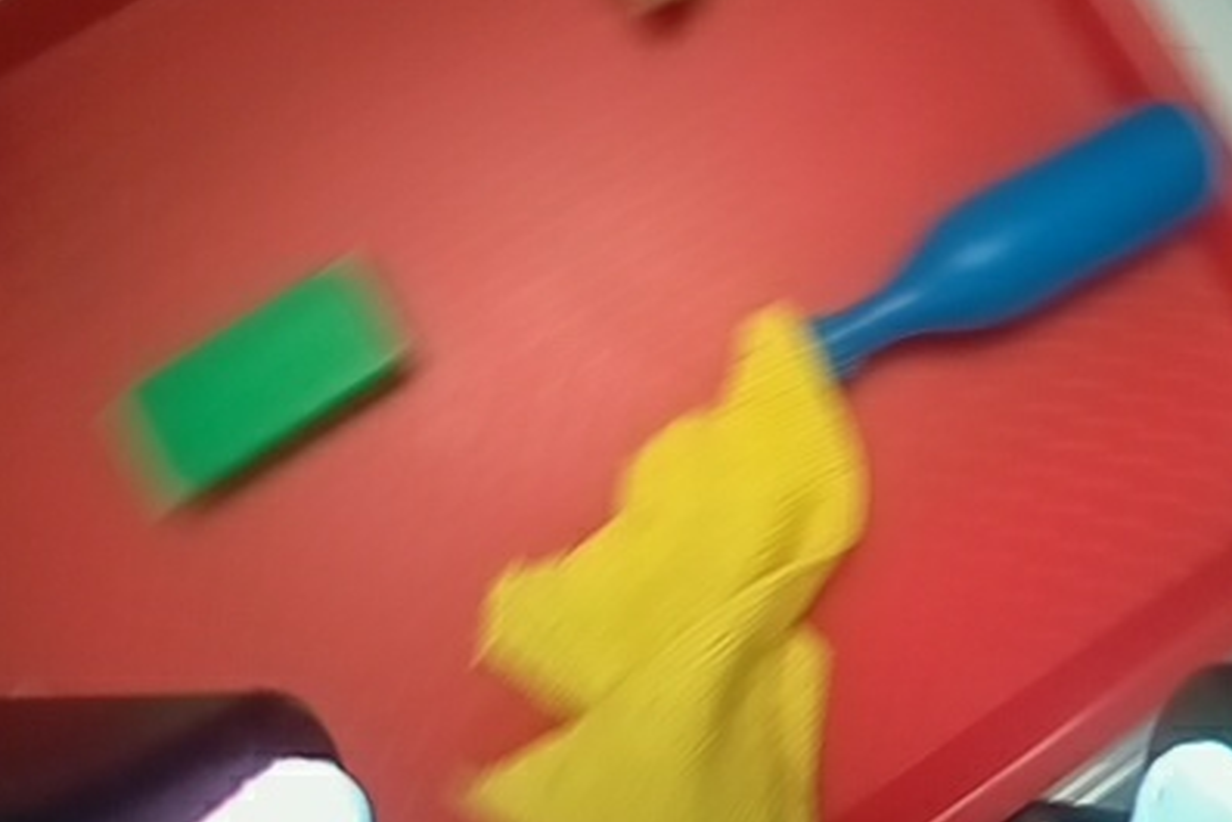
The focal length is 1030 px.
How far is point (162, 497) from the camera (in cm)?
24.7
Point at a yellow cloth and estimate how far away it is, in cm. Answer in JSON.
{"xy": [662, 634], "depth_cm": 24.2}
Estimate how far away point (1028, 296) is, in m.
0.25
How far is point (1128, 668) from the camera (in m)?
0.25
